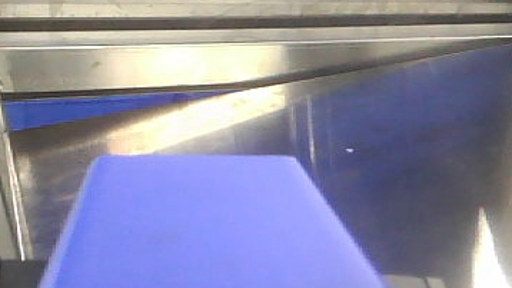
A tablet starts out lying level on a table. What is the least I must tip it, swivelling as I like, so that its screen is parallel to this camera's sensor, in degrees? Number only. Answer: 54
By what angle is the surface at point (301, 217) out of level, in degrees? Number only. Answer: 22
